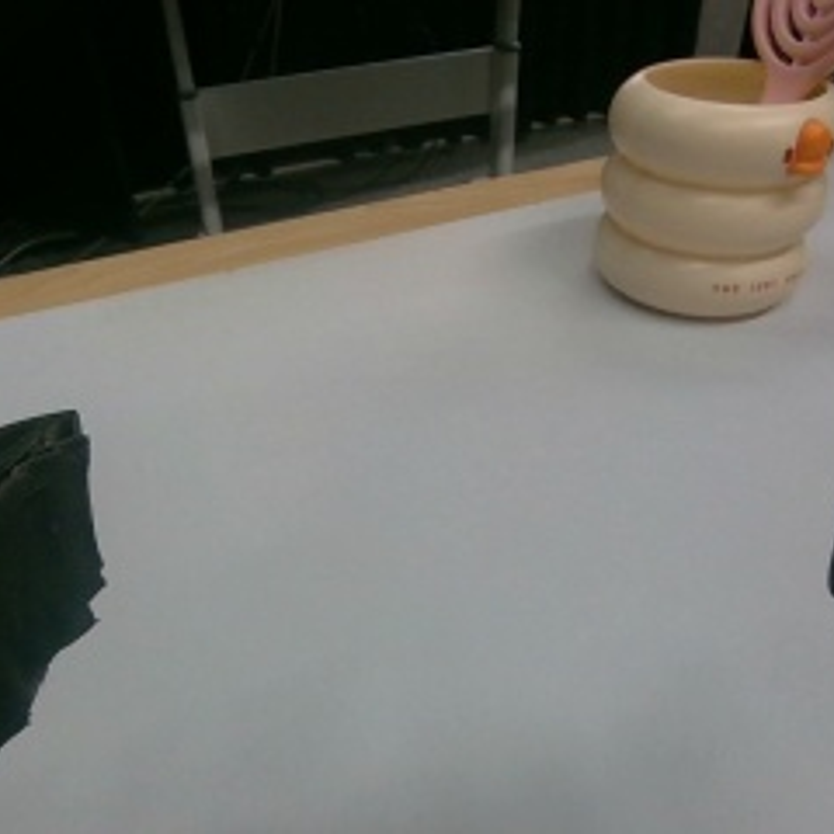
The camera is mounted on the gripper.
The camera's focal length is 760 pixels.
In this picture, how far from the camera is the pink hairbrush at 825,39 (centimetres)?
~31.0cm
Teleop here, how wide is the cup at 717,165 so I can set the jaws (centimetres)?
~9.2cm
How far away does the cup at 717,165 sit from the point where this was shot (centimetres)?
~31.0cm
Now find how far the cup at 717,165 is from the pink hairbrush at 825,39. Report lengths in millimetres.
~69mm
